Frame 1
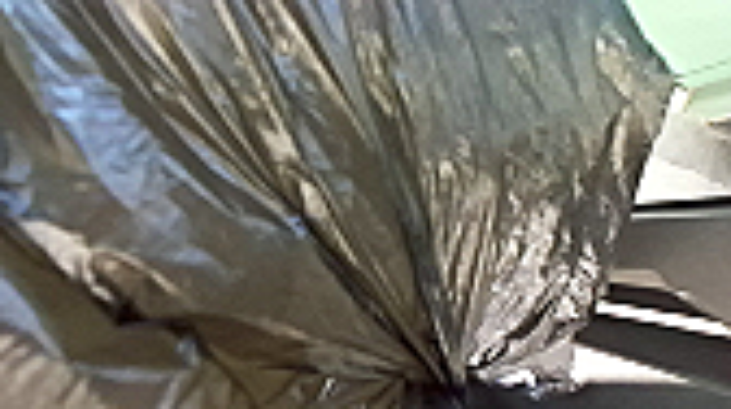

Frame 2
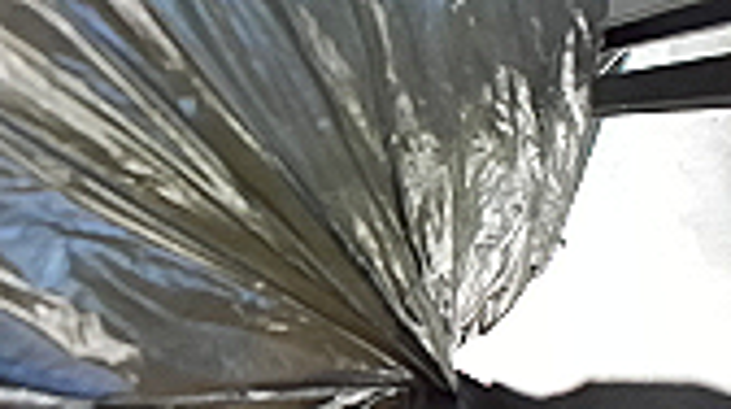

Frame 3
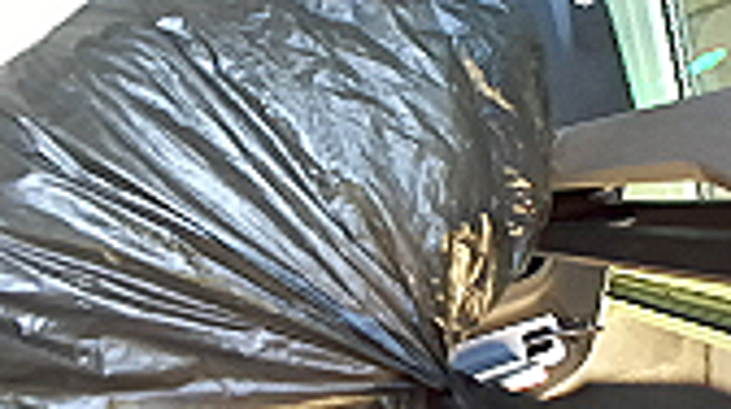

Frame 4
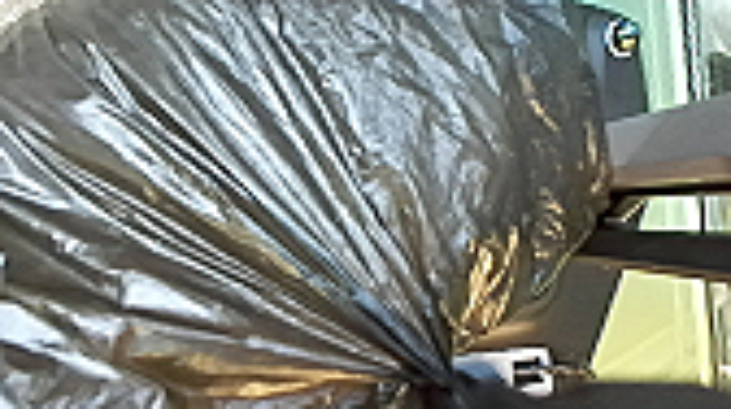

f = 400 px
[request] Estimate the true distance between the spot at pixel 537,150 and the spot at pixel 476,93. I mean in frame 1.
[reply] 3.2 cm
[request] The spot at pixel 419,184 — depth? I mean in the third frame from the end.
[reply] 12.9 cm
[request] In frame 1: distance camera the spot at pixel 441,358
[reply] 13.1 cm
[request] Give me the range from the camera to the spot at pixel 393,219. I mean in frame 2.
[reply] 12.7 cm
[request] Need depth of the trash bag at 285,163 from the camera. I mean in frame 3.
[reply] 12.9 cm
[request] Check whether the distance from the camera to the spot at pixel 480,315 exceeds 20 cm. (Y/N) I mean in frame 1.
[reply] N
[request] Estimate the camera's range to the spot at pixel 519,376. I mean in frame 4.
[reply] 46.5 cm
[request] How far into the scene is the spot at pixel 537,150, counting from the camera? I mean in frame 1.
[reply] 14.7 cm
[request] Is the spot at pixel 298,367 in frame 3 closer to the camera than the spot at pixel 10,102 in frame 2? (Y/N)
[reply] N
